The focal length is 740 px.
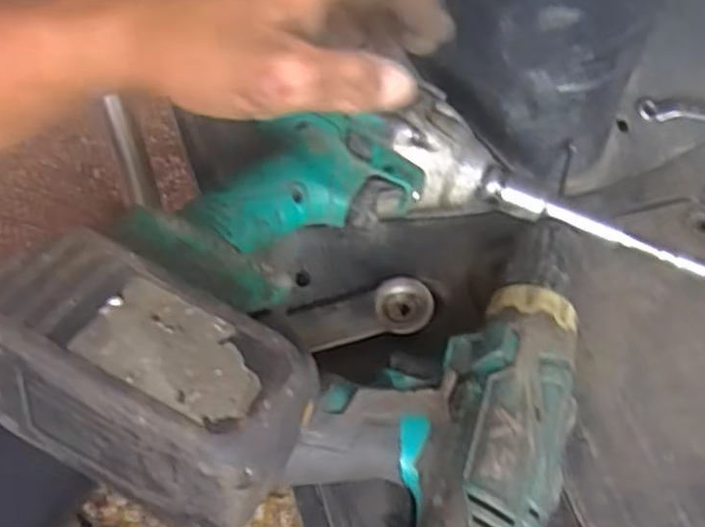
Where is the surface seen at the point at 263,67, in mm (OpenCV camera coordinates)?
(-32, -72, 275)

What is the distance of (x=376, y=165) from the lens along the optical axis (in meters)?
0.370

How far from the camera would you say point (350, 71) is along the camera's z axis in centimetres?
28.2

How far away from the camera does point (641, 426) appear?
35.9cm

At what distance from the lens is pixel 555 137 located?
431 millimetres

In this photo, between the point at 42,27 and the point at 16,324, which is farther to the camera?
the point at 42,27

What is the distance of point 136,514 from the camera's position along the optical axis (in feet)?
2.155

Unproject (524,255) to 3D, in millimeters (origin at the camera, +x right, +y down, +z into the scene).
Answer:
(87, -4, 369)

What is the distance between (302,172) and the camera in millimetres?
348

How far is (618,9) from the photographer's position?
0.373 metres

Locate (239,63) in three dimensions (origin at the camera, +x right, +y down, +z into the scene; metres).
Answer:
(-0.041, -0.073, 0.275)

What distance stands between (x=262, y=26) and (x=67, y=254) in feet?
0.348

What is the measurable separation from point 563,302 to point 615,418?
68 mm

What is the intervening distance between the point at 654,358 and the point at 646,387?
1.7cm

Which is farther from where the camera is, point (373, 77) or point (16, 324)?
point (373, 77)

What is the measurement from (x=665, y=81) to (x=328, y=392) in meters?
0.319

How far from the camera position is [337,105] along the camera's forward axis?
289mm

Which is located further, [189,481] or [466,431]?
[466,431]

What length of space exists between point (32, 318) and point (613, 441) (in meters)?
0.265

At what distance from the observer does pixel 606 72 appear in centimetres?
40.6

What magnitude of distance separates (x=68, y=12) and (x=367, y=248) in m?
0.203

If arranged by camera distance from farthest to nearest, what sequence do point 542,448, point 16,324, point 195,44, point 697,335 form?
point 697,335 > point 542,448 > point 195,44 > point 16,324

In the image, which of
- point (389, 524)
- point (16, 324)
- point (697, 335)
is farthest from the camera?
point (697, 335)
